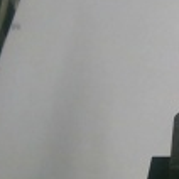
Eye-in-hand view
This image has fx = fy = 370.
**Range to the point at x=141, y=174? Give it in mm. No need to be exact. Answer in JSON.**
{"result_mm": 206}

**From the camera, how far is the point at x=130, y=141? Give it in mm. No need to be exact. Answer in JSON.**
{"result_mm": 216}

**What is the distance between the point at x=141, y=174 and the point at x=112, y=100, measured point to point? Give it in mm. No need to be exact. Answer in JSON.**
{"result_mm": 49}

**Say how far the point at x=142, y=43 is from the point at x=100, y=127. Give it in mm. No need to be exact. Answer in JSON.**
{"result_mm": 66}

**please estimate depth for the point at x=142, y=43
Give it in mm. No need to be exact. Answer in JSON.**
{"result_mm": 246}

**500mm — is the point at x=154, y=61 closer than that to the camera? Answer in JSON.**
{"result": true}

